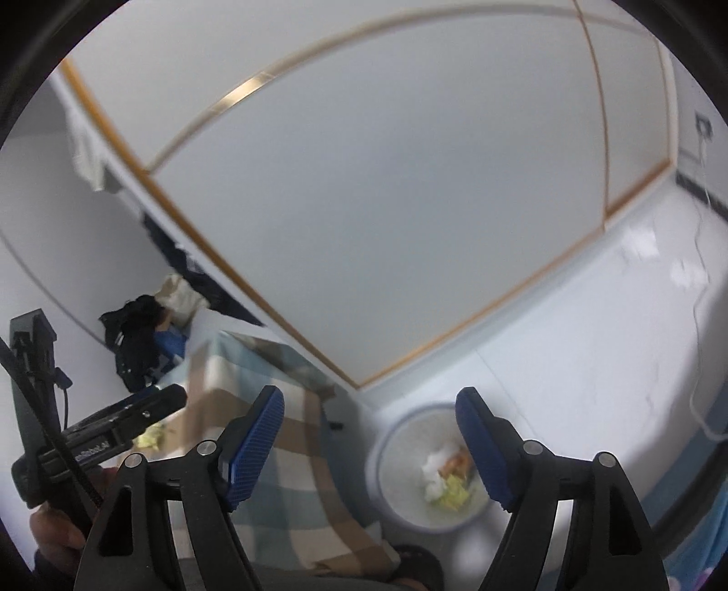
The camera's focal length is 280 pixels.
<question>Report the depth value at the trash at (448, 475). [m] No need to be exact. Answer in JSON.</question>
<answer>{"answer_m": 0.48}</answer>
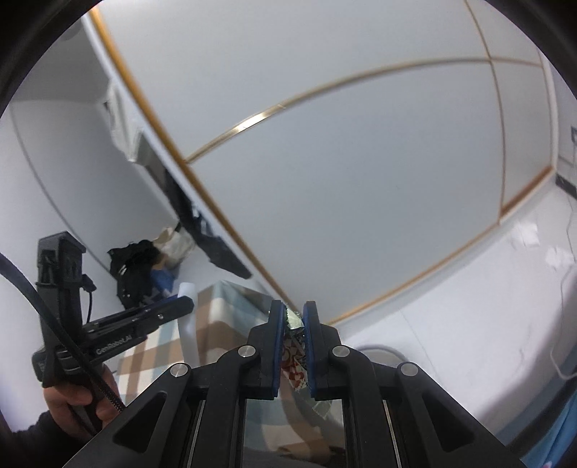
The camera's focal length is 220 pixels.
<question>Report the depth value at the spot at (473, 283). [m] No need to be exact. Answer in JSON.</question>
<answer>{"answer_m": 0.57}</answer>
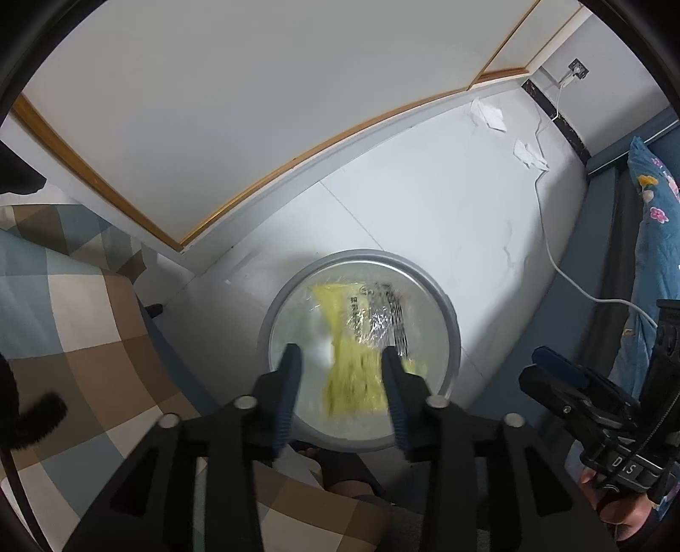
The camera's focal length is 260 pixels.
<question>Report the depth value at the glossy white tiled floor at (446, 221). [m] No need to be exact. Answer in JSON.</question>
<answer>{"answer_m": 0.53}</answer>
